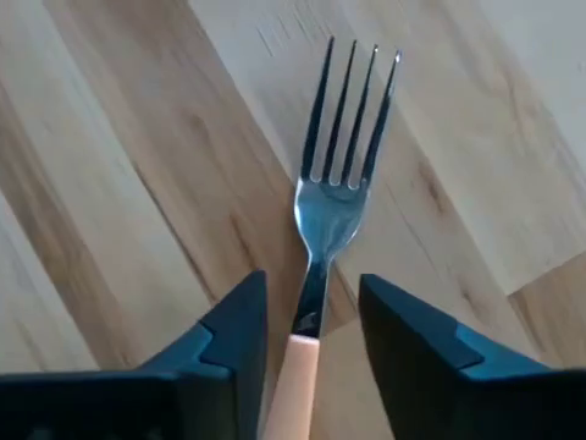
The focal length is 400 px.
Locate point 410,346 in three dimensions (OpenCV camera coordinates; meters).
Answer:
(0.022, 0.023, 0.073)

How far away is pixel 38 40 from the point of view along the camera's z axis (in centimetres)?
13.1

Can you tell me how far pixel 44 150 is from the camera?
131mm

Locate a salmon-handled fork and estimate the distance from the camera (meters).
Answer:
(333,209), 0.130 meters

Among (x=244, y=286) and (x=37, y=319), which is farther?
(x=37, y=319)

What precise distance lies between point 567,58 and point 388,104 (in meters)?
0.061

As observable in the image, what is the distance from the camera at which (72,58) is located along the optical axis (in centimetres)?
13.1

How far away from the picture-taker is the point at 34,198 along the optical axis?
13.1cm

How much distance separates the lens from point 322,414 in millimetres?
131

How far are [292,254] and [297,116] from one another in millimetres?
45

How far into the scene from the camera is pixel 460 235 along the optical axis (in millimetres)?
131

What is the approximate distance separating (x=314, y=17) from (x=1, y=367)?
0.157 m

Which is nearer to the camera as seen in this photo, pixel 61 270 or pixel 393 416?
pixel 393 416

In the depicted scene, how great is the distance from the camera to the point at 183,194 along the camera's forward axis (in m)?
0.131

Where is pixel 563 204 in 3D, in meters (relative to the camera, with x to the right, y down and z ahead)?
(0.089, -0.005, 0.131)

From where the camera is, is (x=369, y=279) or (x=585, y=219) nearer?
(x=369, y=279)

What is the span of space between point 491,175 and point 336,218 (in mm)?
53

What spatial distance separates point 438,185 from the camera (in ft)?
0.430
